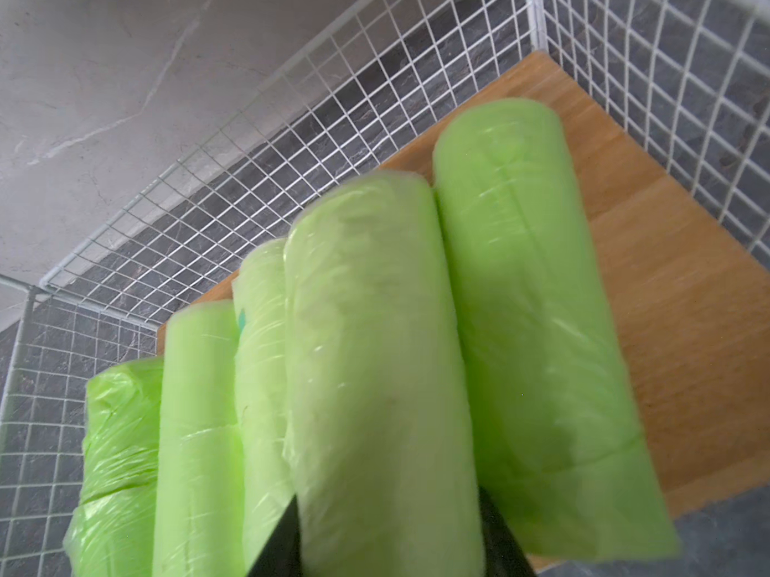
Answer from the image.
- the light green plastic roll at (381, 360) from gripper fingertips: 4 cm
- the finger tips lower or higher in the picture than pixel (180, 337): lower
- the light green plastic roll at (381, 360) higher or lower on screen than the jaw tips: higher
